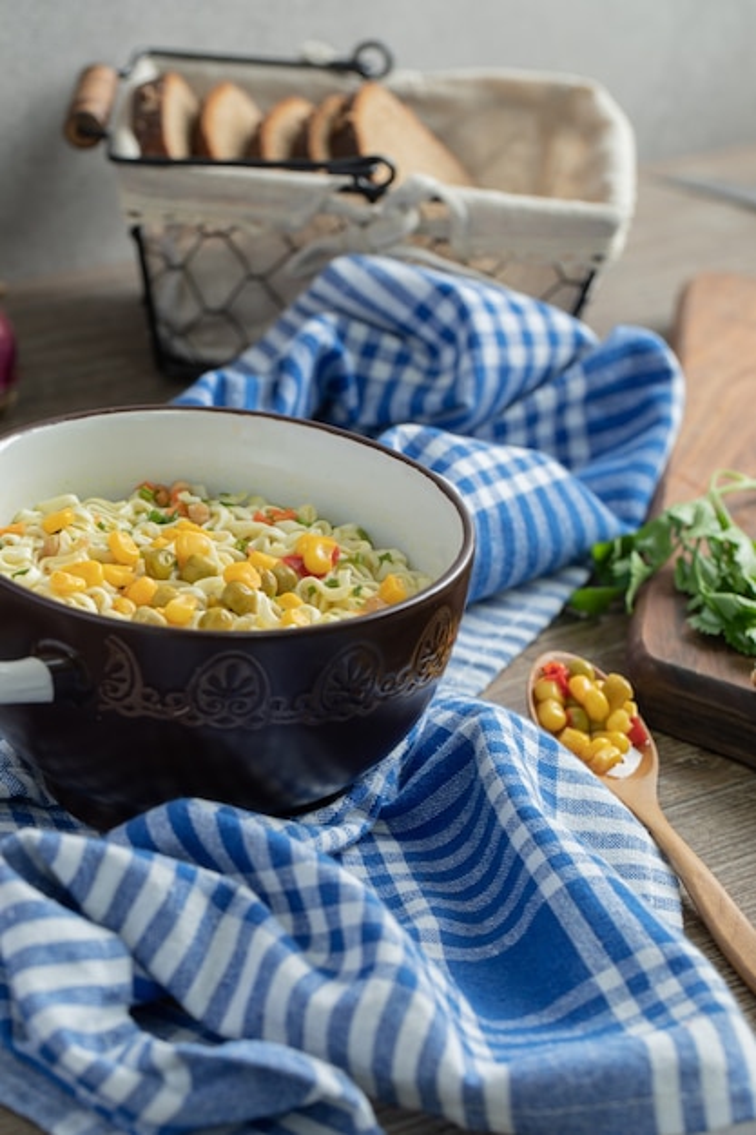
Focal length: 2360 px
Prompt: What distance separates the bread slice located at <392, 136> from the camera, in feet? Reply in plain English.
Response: Close to 4 feet.

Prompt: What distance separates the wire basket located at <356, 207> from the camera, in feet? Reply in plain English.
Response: Close to 4 feet.

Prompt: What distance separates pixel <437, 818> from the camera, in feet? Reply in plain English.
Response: Close to 3 feet.

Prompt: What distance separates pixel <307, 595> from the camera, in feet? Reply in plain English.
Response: Close to 3 feet.

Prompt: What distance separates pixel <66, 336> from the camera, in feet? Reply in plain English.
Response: Close to 4 feet.

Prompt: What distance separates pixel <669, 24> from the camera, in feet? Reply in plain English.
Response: Close to 6 feet.

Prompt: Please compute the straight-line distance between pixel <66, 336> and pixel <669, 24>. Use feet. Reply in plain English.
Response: Looks like 2 feet.

